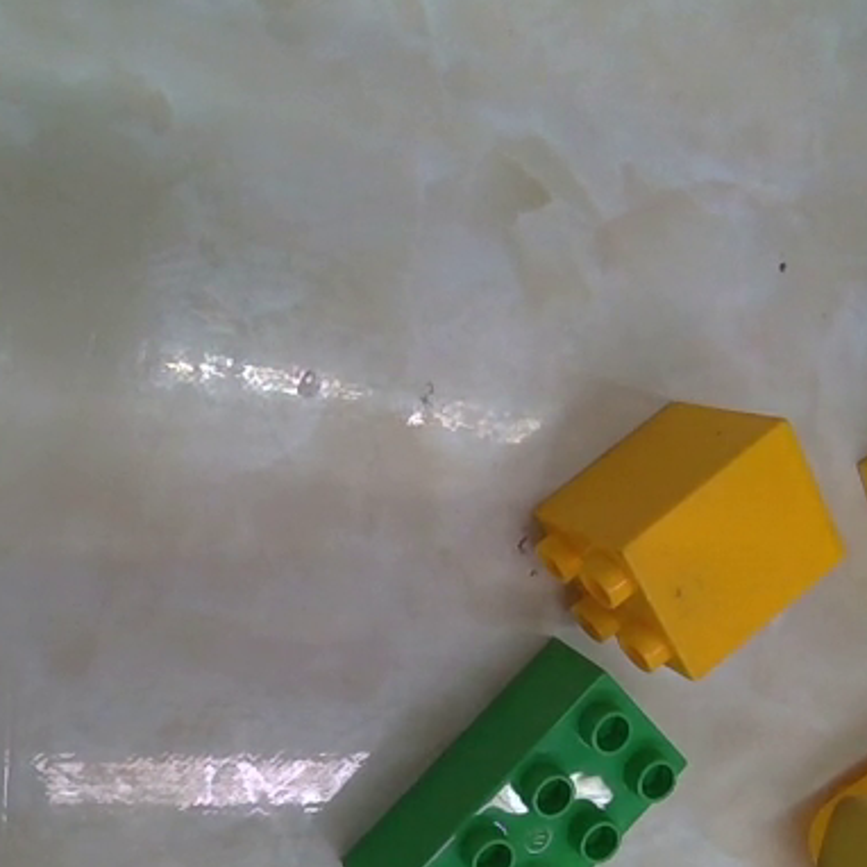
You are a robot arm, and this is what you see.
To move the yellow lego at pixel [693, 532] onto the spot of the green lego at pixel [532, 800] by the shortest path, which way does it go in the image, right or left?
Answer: Left.
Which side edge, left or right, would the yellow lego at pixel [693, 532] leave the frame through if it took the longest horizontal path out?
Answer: Left.
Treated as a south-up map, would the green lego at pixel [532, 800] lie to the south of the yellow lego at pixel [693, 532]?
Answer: No.
